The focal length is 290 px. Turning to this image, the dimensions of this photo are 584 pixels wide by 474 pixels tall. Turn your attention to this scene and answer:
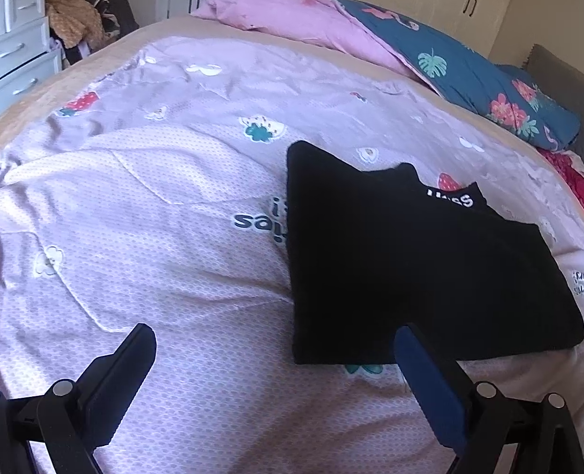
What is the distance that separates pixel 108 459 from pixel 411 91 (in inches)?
33.55

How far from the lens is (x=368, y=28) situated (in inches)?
35.53

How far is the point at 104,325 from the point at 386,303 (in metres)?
0.22

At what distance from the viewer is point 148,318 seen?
18.2 centimetres

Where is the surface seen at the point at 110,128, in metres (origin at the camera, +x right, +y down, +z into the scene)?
(-0.232, -0.144, 0.308)

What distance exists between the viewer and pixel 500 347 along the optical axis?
224 millimetres

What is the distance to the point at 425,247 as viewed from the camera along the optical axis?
0.28 meters

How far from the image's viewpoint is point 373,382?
0.19 m

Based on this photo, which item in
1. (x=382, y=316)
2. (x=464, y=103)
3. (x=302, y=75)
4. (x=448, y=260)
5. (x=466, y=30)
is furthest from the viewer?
(x=466, y=30)

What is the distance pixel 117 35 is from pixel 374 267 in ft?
6.82

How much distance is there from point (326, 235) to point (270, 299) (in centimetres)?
7.1

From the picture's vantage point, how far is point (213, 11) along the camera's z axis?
0.94 m

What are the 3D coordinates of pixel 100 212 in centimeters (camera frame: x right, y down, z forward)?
(-17.8, -2.5, 23.2)

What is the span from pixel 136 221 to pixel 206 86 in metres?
0.31

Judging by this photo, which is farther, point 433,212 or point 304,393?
point 433,212

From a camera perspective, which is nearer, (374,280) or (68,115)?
(374,280)

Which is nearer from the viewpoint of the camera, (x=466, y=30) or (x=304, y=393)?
(x=304, y=393)

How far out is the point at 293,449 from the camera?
0.14 m

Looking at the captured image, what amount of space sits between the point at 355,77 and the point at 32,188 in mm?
676

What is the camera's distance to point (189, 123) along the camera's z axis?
0.32 m

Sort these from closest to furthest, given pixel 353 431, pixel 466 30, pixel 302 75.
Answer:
pixel 353 431
pixel 302 75
pixel 466 30

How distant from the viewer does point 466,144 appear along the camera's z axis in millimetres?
557

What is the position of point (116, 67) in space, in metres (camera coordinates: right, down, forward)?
(-0.360, -0.362, 0.458)
